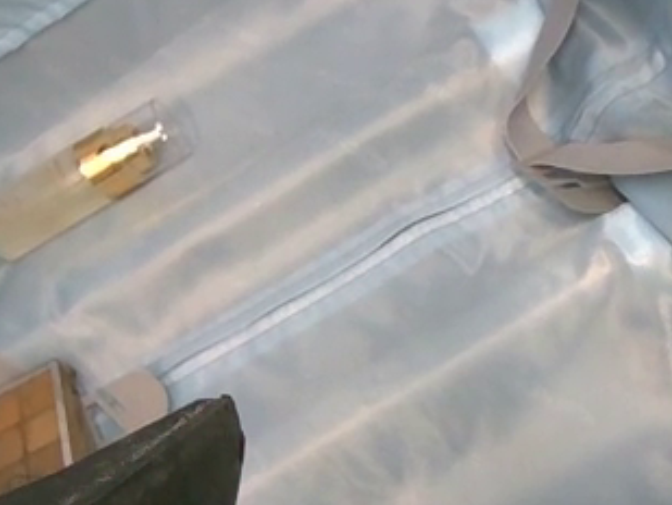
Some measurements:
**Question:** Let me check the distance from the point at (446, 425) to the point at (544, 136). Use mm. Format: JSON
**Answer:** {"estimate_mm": 150}

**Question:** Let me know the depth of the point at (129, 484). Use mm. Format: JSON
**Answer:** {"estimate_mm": 113}

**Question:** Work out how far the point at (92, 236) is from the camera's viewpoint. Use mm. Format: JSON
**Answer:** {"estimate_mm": 548}

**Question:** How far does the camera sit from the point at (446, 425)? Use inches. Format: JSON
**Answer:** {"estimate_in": 16.5}

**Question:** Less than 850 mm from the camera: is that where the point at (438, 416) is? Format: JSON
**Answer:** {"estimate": true}

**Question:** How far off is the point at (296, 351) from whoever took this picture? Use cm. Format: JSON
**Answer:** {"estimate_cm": 47.1}

